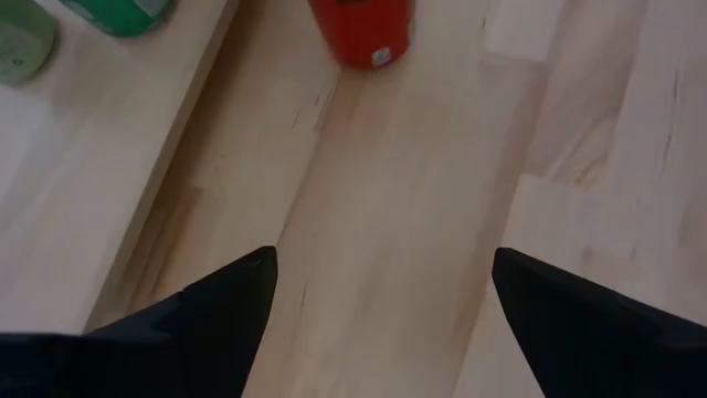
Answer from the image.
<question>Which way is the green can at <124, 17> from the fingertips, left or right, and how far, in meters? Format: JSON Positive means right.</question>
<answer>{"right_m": -0.158}</answer>
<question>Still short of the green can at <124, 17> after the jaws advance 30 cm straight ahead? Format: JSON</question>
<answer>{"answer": false}</answer>
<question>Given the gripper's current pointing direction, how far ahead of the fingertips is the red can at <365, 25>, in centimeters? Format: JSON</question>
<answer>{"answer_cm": 13.0}</answer>
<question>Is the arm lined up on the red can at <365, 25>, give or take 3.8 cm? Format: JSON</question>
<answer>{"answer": false}</answer>
